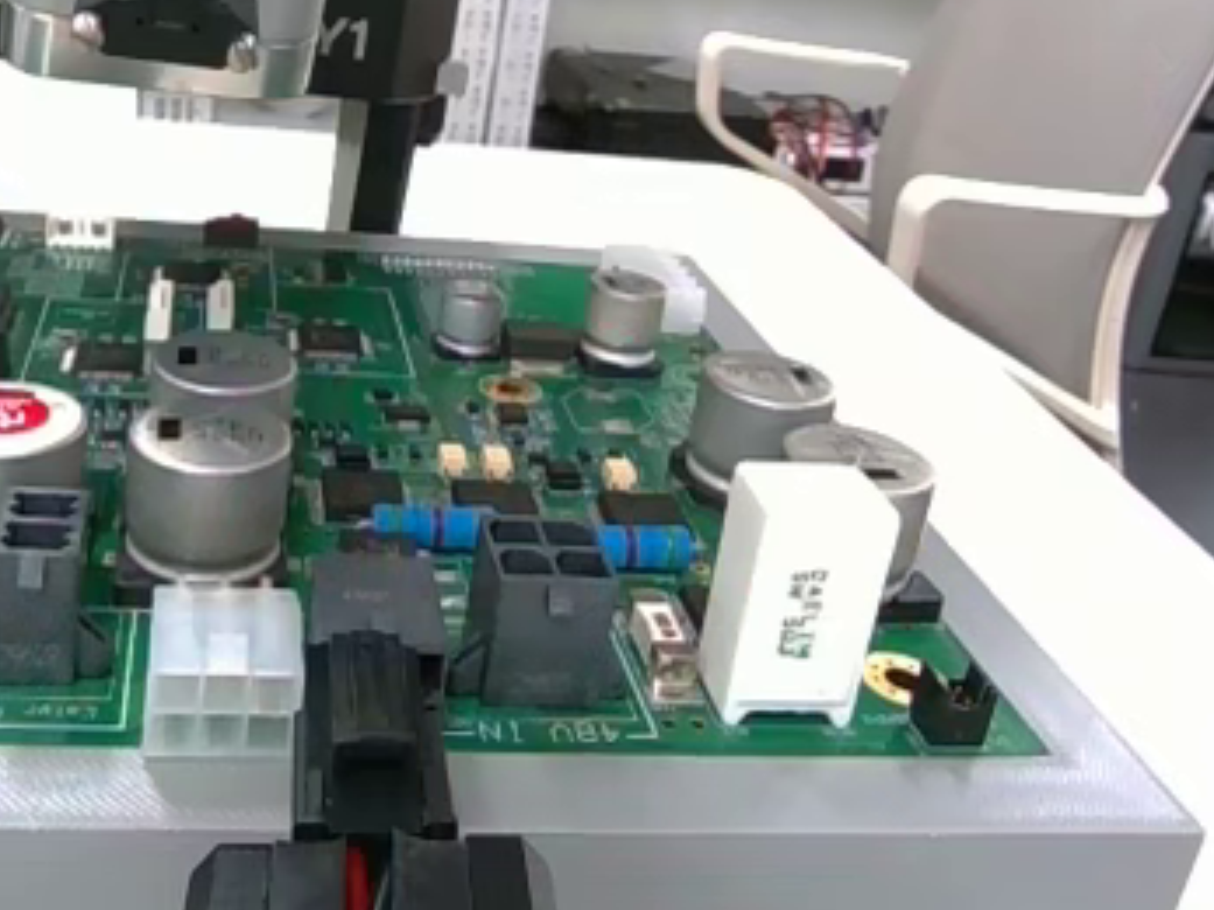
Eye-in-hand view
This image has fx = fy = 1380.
Operator: left or right: which way does the white block at (802, 579) go to reach the small white connector?
Robot: left
Operator: Considering only width, is the white block at (802, 579) narrow enough to pass between fingers opened to 2 inches? (Y/N)
Robot: Y
